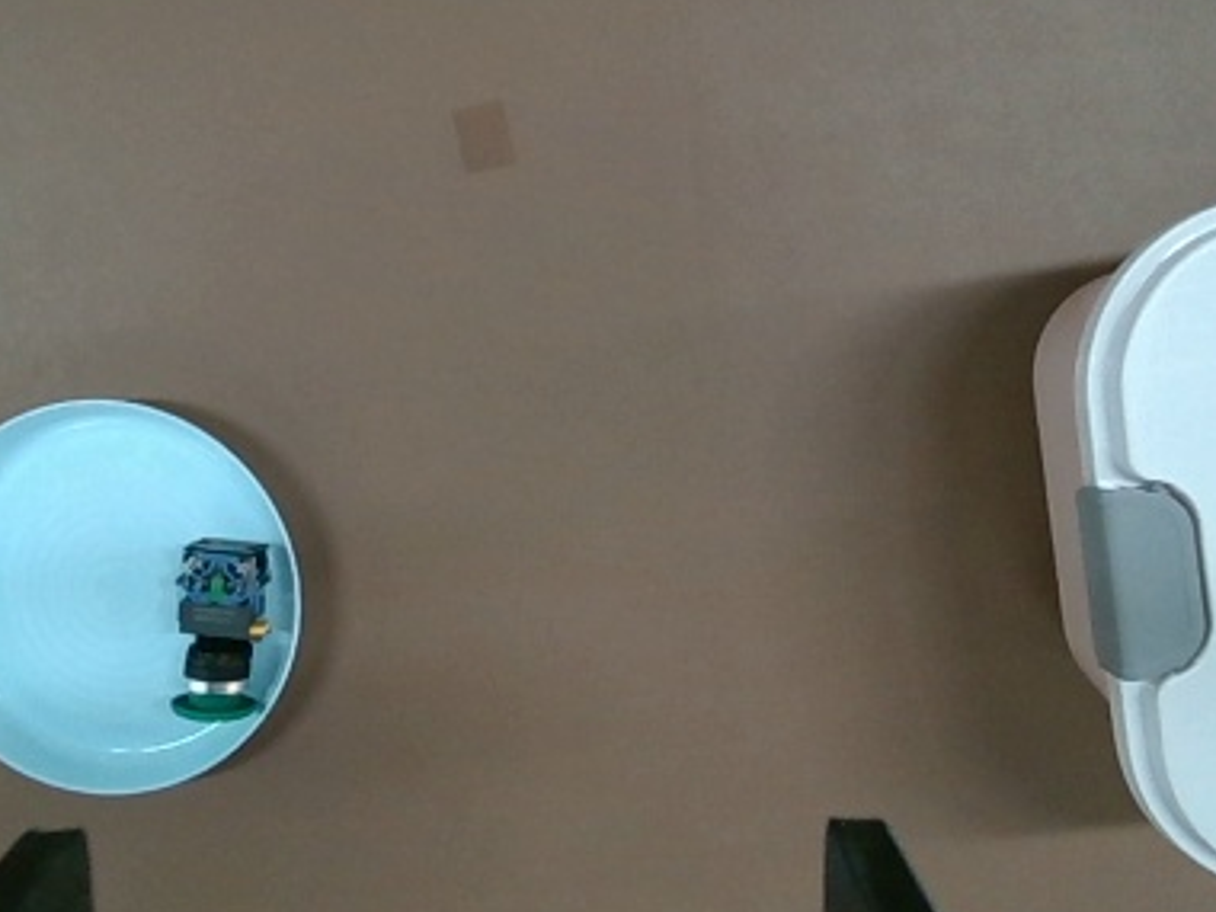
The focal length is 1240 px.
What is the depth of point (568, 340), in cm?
56.6
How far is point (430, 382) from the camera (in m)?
0.57
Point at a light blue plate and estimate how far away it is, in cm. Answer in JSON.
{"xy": [56, 526], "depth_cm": 58.5}
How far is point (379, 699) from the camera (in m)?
0.58
